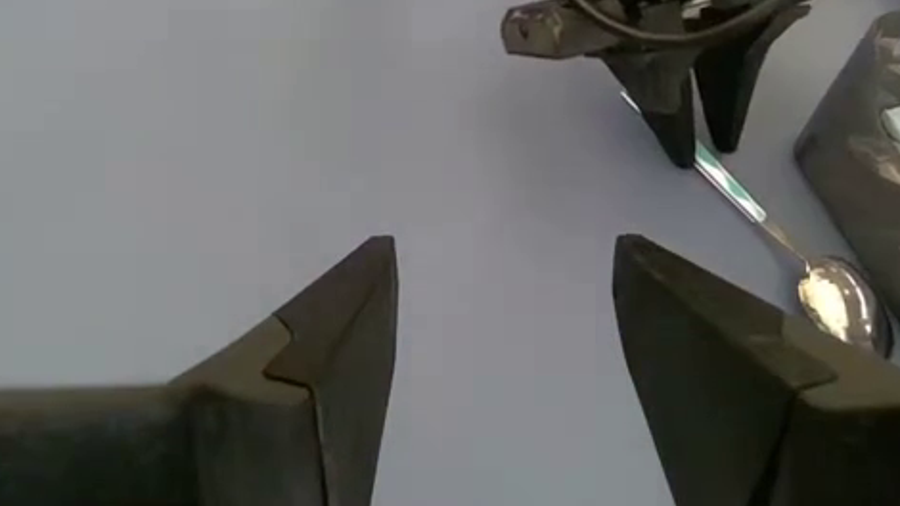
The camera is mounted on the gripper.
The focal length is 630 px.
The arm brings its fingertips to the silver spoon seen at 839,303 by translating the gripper 17.3 cm to the right, 10.3 cm down and 15.1 cm forward.
